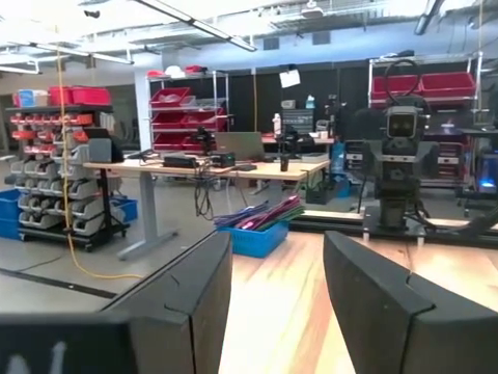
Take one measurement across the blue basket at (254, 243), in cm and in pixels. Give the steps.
True size ~ 5.3 cm
Edges: (253, 230), (256, 256)
Size in the image = sqrt((256 - 253)**2 + (256 - 230)**2) = 26 px
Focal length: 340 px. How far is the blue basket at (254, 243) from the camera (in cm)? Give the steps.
Depth = focal length * true size / size in the image = 340 * 5.3 / 26 = 69.3 cm
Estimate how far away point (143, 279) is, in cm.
55.1
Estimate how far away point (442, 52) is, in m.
4.512
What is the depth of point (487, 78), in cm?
380.5
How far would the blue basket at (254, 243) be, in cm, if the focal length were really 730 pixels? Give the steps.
Depth = focal length * true size / size in the image = 730 * 5.3 / 26 = 148.8 cm
